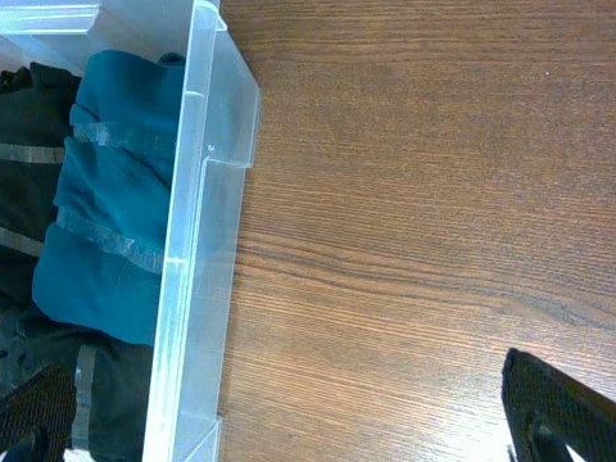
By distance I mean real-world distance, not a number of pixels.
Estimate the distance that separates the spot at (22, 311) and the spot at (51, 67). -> A straight line from the spot at (22, 311) to the spot at (51, 67) would be 0.188 metres long.
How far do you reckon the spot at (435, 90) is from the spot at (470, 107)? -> Going straight from the spot at (435, 90) to the spot at (470, 107) covers 0.027 metres.
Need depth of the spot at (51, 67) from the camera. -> Looking through the camera, the spot at (51, 67) is about 0.305 metres away.
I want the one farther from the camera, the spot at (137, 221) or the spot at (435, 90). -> For the spot at (137, 221) versus the spot at (435, 90), the deeper object is the spot at (435, 90).
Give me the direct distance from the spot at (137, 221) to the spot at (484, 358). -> Between the spot at (137, 221) and the spot at (484, 358), the distance is 0.254 metres.
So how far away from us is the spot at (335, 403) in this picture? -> The z-distance from the camera to the spot at (335, 403) is 0.320 metres.
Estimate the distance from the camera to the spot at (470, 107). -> From the viewpoint of this photo, the spot at (470, 107) is 0.303 metres away.
